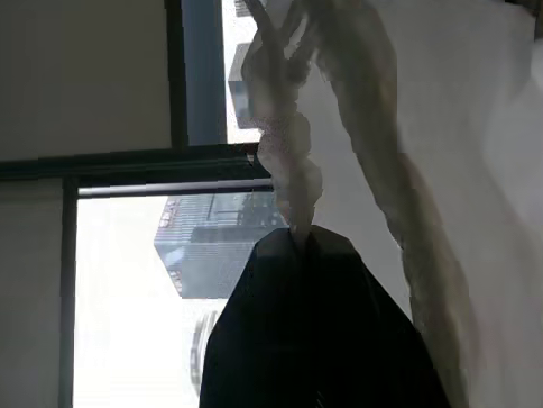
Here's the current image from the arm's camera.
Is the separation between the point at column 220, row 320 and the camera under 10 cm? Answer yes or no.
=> Yes.
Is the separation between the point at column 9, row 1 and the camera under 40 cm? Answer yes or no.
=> No.
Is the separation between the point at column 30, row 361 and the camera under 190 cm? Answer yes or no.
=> Yes.
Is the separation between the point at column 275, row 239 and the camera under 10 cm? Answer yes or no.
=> Yes.
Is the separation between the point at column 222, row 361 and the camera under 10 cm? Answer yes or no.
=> Yes.
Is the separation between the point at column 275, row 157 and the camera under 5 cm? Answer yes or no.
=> No.
